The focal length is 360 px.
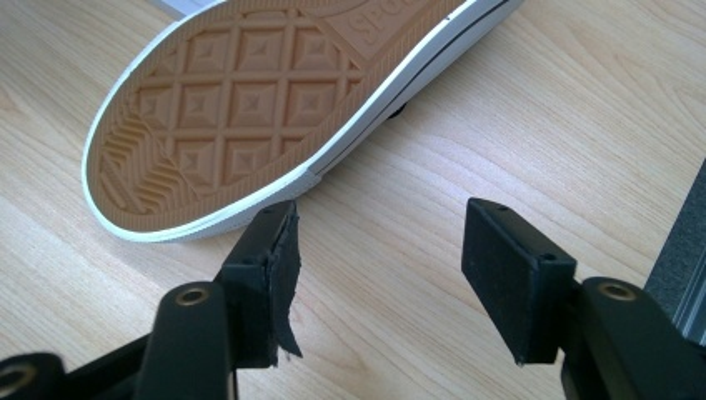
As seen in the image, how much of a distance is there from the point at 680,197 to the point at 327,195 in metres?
0.198

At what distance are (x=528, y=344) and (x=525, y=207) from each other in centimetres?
13.9

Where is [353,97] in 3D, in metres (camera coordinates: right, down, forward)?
(0.001, -0.039, 0.140)

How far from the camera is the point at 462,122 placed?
0.680 feet

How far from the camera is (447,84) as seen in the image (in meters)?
0.213

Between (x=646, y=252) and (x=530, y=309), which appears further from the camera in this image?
(x=646, y=252)

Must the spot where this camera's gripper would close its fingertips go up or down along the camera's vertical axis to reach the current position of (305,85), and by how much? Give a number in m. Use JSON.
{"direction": "up", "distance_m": 0.052}

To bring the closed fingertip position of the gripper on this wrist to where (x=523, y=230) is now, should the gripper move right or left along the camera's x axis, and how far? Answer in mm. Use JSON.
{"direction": "right", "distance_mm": 30}

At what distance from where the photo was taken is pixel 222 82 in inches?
5.91

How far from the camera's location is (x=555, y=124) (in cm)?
20.9

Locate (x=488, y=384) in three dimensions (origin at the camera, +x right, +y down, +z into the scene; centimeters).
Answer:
(6.7, 9.1, 17.7)

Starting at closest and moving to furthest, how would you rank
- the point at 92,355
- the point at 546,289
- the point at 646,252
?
the point at 546,289 → the point at 92,355 → the point at 646,252

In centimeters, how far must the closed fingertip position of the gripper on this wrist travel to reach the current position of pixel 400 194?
8.7

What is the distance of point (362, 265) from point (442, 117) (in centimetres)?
9.6

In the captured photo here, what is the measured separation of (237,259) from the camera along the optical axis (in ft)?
0.236

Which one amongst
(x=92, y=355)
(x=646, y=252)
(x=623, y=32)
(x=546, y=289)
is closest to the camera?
(x=546, y=289)

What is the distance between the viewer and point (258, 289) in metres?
0.070

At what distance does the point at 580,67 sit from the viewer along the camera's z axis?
0.715 feet

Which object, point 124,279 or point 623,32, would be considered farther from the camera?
point 623,32

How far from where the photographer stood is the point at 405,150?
20.2 centimetres

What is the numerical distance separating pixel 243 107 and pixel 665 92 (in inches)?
9.59

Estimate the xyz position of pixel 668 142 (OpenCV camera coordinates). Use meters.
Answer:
(0.184, -0.033, 0.209)

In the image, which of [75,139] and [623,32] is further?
[623,32]

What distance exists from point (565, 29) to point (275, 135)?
0.653 feet

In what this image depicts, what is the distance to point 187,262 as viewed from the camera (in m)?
0.185

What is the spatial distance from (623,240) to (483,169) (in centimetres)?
8.4

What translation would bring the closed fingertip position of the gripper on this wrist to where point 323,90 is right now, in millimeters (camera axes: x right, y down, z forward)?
(-20, -50, 31)
